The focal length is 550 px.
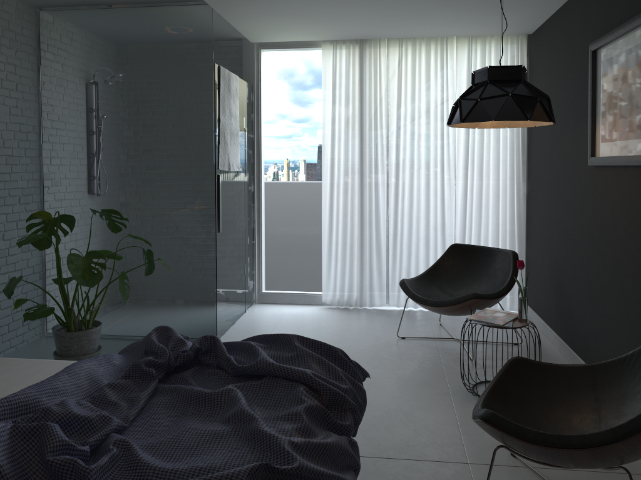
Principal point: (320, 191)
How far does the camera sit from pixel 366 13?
415 centimetres

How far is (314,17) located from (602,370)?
3088 mm

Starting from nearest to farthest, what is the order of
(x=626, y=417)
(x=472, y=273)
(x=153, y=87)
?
1. (x=626, y=417)
2. (x=153, y=87)
3. (x=472, y=273)

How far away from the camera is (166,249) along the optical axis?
13.8 feet

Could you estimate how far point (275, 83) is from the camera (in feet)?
17.4

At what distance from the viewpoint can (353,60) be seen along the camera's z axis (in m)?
5.07

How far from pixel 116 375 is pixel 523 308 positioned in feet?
7.22

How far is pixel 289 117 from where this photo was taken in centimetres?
532

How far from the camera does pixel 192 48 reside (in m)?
4.11

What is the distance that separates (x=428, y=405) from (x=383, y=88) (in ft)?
9.61

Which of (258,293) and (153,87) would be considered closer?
(153,87)

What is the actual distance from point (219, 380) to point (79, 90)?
9.90 feet

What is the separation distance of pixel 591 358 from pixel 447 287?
1.25 meters

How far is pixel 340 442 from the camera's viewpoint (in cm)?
169

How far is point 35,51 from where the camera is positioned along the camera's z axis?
4235 millimetres

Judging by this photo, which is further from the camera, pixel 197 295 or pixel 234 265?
pixel 234 265

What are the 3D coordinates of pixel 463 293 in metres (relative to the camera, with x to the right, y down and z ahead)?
(1.12, 0.81, 4.33)

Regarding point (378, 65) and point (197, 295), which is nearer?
point (197, 295)

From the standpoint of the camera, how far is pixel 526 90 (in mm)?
2975

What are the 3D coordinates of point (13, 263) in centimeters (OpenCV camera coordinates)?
(-222, 53, 400)

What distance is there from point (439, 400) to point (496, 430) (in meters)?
1.28

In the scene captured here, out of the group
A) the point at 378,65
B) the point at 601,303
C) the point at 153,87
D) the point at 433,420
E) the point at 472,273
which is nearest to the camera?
the point at 433,420

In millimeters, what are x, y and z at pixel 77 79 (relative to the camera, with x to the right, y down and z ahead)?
(-1859, -857, 4238)
